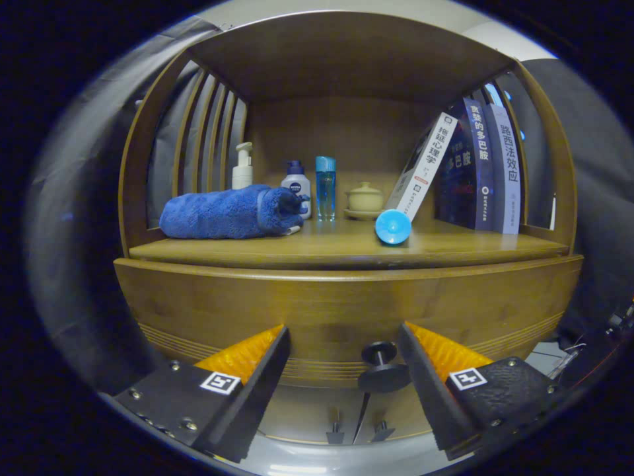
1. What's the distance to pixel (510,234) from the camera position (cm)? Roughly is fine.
22cm
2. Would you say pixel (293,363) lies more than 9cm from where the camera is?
Yes
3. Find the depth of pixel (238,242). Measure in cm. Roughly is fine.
21cm
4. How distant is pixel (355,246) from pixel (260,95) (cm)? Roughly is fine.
52cm
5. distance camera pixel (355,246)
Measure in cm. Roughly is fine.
18cm
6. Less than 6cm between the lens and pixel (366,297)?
No
